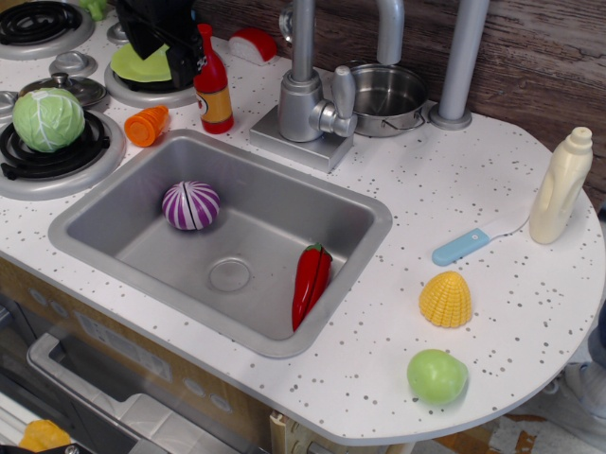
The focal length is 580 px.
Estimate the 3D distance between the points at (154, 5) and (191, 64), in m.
0.05
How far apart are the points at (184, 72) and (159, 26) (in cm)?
4.0
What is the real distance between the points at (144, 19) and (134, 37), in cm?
5.1
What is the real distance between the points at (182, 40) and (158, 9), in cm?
2.8
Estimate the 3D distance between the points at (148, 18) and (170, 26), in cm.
2.0
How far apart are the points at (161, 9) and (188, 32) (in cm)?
2.6
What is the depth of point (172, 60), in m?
0.46
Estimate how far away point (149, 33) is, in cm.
50.7
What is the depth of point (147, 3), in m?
0.43
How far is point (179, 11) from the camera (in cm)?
45.5
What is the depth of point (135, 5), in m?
0.45
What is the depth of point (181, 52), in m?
0.46
